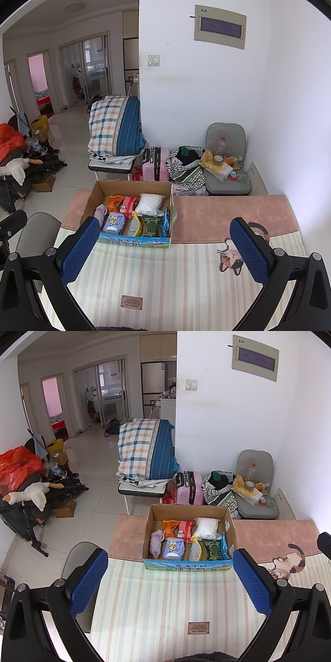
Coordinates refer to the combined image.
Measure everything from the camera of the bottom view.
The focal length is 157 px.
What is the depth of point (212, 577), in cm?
51.7
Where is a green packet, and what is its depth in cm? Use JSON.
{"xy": [211, 550], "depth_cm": 53.8}
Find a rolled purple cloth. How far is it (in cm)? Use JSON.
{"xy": [157, 543], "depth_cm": 56.9}
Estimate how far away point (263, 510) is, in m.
1.108
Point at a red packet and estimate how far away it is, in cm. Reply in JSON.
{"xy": [185, 530], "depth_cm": 62.4}
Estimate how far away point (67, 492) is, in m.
1.560
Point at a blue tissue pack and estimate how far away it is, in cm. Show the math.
Location: (173, 548)
Opposite edges: (163, 548), (184, 550)
Span in pixels = √((184 − 163)² + (550 − 548)²) = 21 px
Physical span ≈ 7.9 cm
Distance from the camera = focal length × physical span / span in pixels = 157 × 7.9 / 21 = 59.1 cm
